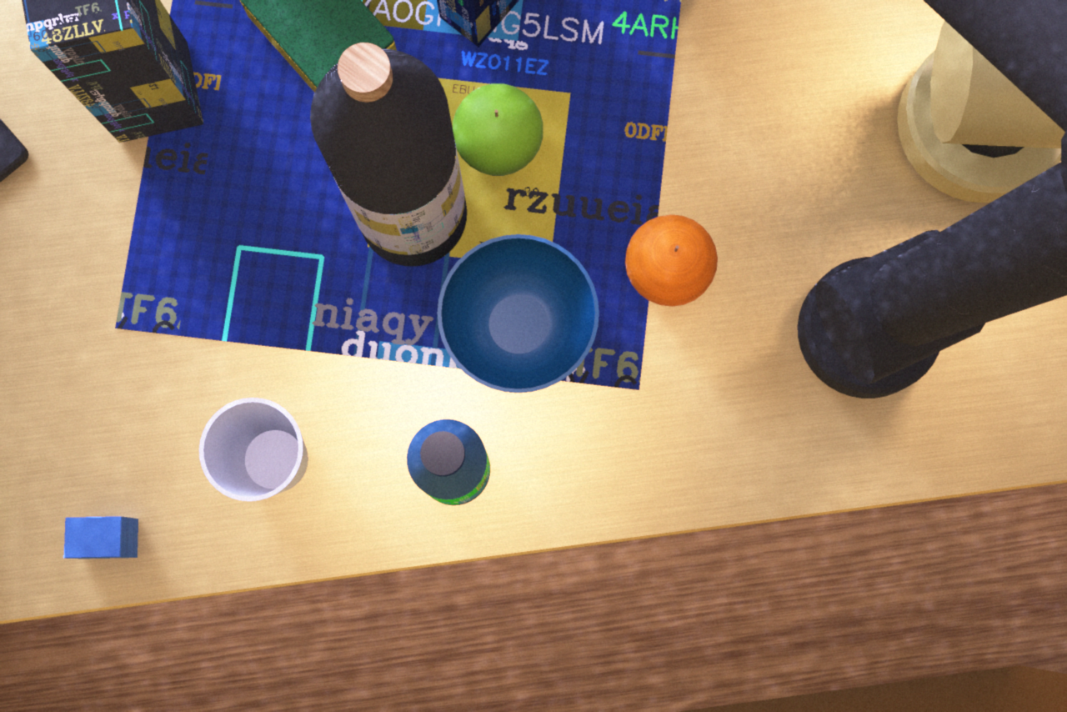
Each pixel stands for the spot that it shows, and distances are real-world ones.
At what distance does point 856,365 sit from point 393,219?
0.349 metres

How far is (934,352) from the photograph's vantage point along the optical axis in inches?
37.08

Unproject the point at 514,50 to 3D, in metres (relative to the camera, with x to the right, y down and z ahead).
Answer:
(-0.015, -0.252, 1.087)

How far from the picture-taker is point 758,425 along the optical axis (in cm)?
103.8

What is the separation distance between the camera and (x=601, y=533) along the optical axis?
1024mm

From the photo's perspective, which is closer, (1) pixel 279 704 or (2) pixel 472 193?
(2) pixel 472 193

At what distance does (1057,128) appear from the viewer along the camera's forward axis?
37.23 inches

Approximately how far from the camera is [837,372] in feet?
3.311

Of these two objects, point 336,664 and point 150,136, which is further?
point 336,664

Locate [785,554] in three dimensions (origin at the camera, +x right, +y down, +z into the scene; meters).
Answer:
(0.326, 0.257, 1.701)

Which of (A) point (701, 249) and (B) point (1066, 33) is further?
(A) point (701, 249)

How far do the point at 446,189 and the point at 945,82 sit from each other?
0.386 m

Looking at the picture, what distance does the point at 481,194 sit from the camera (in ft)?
3.500

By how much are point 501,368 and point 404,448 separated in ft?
0.324

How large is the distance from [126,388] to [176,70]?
0.252 m

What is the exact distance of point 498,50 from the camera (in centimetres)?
108.7

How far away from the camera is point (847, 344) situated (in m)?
0.952

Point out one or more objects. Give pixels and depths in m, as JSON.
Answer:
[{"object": "block", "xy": [101, 537], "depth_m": 0.981}, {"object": "bottle", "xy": [392, 152], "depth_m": 0.810}]
